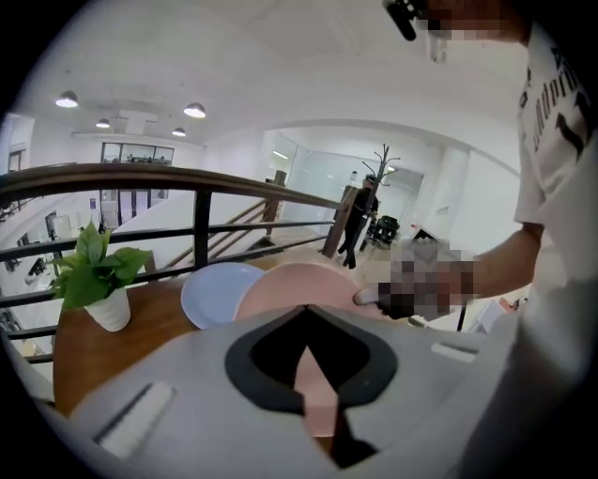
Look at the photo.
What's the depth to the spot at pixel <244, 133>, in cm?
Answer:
I'd estimate 306 cm.
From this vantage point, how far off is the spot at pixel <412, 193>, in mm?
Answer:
4188 mm or so.
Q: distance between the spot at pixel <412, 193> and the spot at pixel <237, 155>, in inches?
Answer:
My estimate is 237 in.
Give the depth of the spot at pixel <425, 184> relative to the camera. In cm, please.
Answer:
Somewhere near 234 cm.
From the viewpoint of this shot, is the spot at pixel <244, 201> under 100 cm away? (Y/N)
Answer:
N
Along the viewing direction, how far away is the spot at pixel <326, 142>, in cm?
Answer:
Looks like 342 cm.
